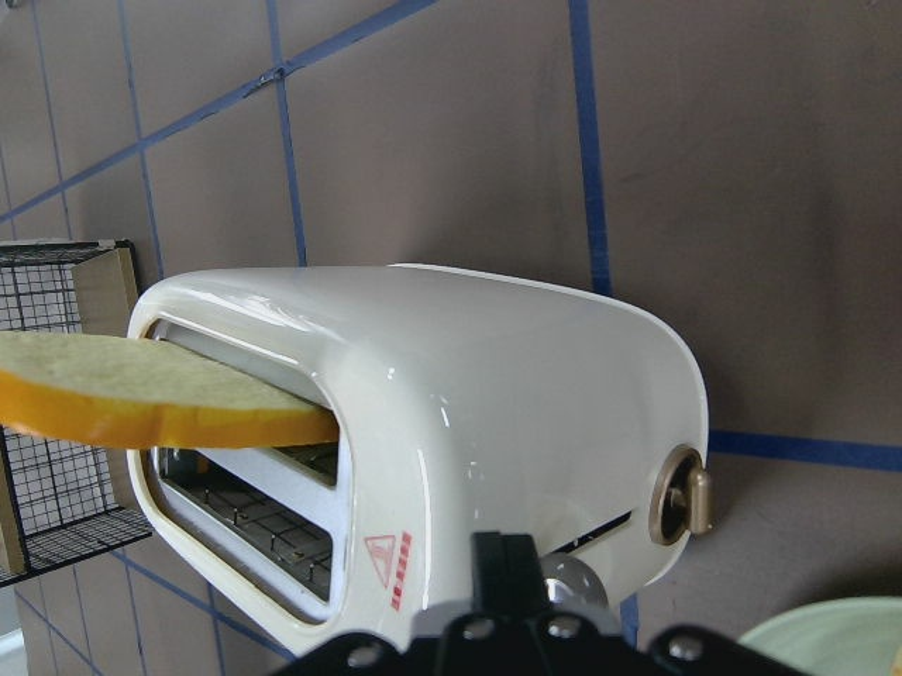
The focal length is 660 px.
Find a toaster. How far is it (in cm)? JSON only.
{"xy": [509, 404], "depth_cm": 18.6}
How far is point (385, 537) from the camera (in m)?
0.188
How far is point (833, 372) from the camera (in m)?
0.252
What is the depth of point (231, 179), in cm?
52.8
